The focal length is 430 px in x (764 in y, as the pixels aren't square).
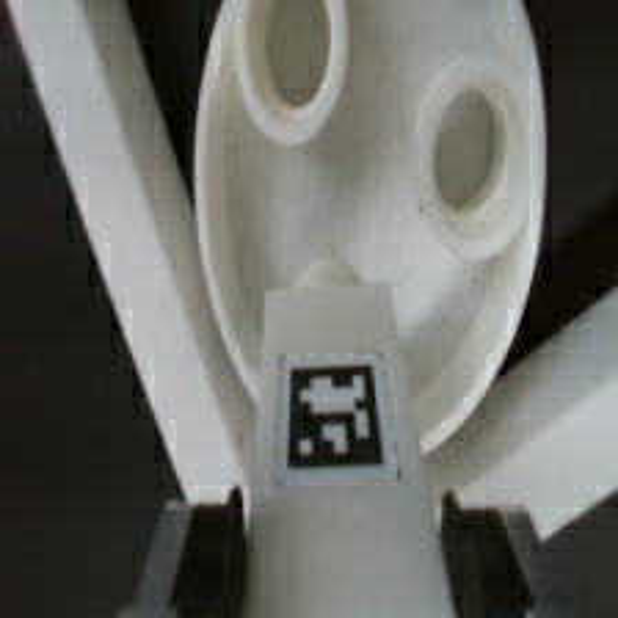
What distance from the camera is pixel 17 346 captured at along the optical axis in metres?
0.181

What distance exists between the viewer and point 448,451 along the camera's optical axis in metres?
0.144

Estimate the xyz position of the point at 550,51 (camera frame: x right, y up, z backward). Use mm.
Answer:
(79, 47, -145)

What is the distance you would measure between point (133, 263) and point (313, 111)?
0.063m

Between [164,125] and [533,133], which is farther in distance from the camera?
[164,125]

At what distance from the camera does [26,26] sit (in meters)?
0.130

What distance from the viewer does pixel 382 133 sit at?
0.144 metres

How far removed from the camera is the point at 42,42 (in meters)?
0.130

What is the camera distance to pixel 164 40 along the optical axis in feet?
0.515

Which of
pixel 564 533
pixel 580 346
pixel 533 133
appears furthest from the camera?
pixel 564 533

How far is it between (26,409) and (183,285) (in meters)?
0.093

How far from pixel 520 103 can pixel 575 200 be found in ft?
0.158

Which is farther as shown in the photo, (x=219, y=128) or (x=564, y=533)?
(x=564, y=533)

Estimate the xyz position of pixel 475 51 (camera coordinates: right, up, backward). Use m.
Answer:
(0.050, 0.044, -0.135)

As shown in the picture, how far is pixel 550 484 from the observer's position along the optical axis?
0.440 ft

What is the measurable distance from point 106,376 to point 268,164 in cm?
8.8

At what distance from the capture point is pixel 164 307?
140mm

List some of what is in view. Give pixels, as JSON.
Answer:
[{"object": "tag", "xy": [335, 417]}]
